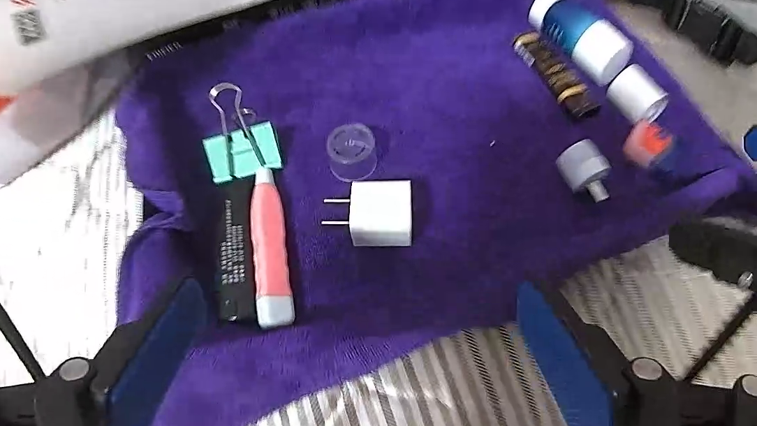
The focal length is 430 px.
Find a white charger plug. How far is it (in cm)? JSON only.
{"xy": [377, 214], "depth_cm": 19.5}
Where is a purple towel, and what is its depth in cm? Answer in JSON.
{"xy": [436, 69], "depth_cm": 28.0}
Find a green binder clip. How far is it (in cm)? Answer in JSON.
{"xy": [243, 153], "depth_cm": 23.7}
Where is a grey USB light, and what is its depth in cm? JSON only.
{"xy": [583, 170], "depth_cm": 20.5}
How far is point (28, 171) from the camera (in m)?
0.272
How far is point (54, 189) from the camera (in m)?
0.260
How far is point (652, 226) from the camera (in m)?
0.169
